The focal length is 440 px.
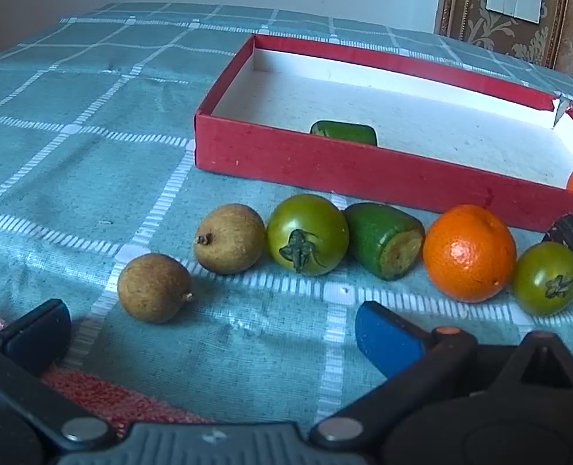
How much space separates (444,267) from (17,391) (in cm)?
16.0

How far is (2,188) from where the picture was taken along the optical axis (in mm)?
204

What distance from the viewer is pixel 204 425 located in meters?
0.06

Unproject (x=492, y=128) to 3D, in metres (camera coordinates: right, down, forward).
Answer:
(0.185, -0.087, 0.349)

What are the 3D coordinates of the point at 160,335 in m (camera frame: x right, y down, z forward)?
(-0.045, 0.039, 0.152)

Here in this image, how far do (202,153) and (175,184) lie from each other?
0.02 m

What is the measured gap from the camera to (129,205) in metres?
0.21

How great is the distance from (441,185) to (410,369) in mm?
157

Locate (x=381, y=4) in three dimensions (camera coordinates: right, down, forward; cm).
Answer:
(22.5, -49.0, 84.8)

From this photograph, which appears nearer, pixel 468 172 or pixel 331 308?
pixel 331 308

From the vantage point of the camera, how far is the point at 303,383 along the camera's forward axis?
0.479ft

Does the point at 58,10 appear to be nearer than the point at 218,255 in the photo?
No

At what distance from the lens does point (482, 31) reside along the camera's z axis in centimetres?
85.6

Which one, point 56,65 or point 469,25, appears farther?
point 469,25

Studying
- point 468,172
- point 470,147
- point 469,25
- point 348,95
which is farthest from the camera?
point 469,25

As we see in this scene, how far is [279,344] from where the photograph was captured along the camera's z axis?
0.16 metres

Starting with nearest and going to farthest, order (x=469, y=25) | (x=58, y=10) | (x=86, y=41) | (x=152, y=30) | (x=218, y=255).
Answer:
(x=218, y=255)
(x=86, y=41)
(x=152, y=30)
(x=58, y=10)
(x=469, y=25)

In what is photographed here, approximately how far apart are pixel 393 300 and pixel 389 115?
19.3 centimetres

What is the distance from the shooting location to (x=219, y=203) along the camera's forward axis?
22.2 cm

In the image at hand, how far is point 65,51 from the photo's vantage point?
40.1cm

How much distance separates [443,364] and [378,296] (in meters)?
0.10

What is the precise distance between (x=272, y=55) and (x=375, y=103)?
0.10m

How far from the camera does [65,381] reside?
12.1 centimetres
